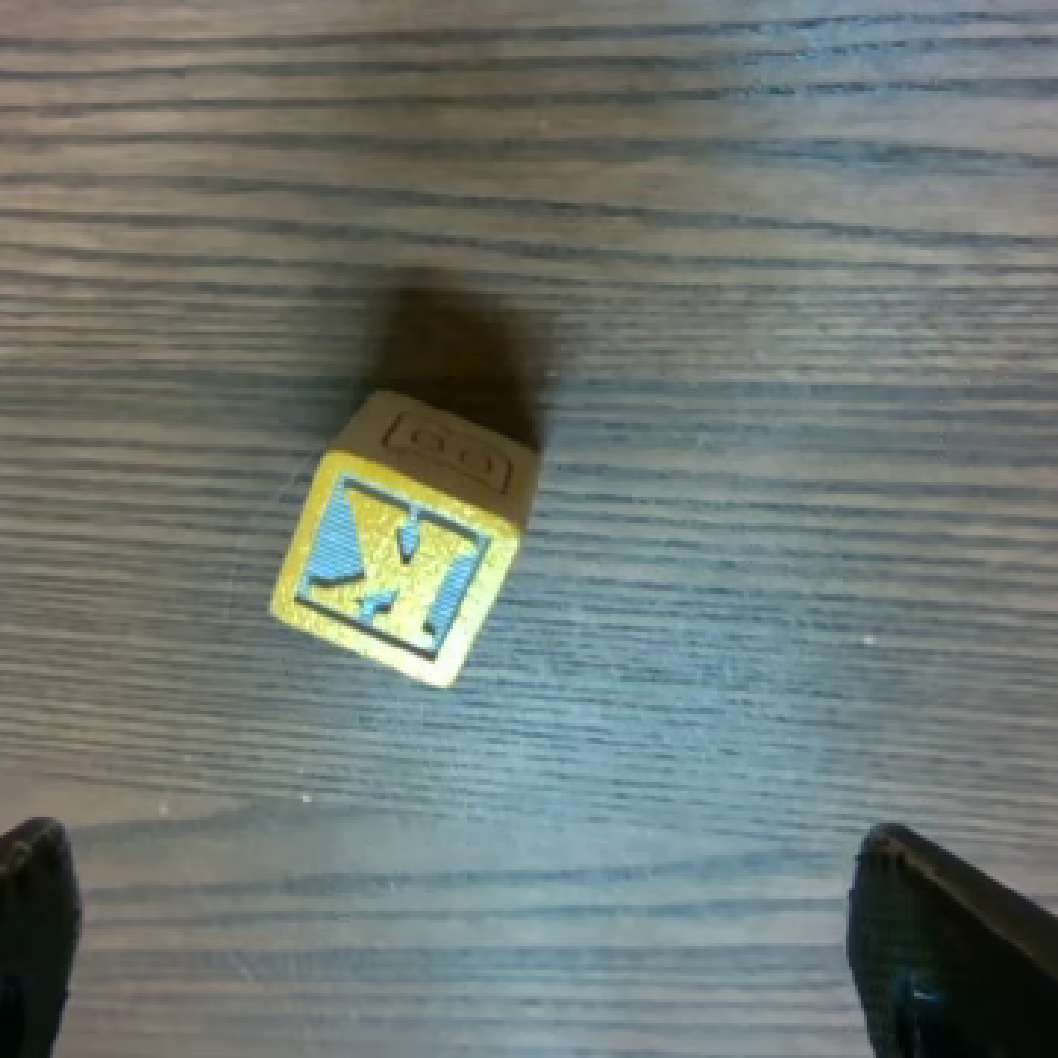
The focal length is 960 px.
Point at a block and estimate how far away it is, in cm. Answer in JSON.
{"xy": [418, 504], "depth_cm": 13.0}
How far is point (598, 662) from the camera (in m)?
0.171
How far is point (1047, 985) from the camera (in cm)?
6.4
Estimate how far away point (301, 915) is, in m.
0.208
